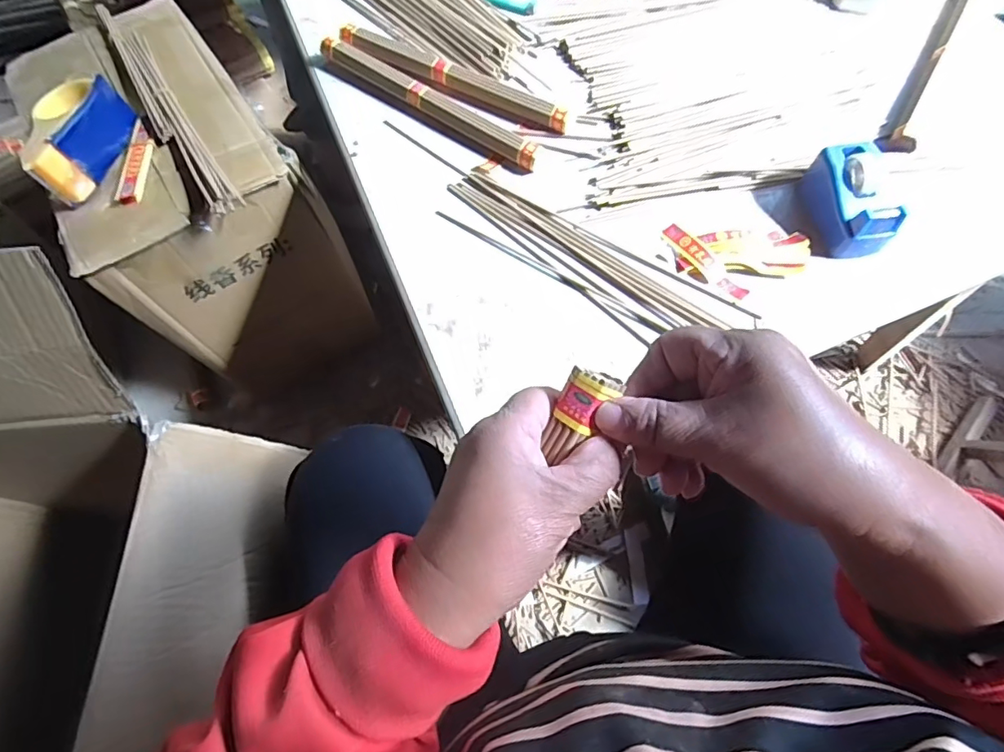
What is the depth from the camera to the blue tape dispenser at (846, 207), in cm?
49.3
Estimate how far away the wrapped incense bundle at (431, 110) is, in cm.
58.6
